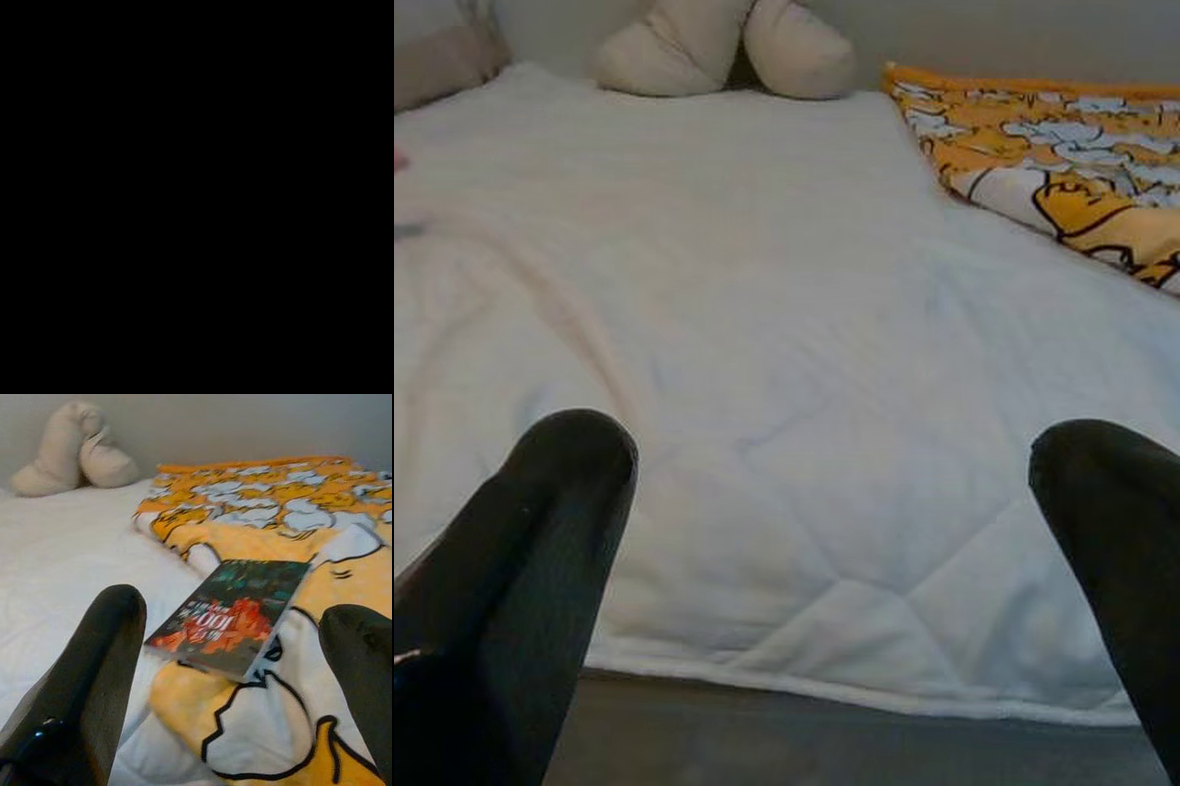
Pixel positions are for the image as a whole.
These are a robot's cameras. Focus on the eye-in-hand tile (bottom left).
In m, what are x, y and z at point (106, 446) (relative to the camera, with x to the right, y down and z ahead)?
(-0.332, -0.535, 1.238)

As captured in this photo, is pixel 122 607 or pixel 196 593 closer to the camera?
pixel 122 607

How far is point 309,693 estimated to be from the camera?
294 millimetres

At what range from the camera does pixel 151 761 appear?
1.040ft

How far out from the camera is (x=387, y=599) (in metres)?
0.333

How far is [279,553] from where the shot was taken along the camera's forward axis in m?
0.487

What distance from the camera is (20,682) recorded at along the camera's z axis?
0.379m

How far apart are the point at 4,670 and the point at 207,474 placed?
1.024 meters

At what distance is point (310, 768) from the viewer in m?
0.271

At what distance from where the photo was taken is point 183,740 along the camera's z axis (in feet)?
1.011

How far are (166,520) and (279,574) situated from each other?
1.065 feet

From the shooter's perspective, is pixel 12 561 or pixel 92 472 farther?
pixel 92 472

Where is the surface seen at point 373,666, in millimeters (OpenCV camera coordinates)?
(42, 18, 76)

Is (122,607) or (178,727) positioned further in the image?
(178,727)

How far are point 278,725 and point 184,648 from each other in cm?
12.2

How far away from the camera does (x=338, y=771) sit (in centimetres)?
25.6

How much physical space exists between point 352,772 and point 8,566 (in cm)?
65.6
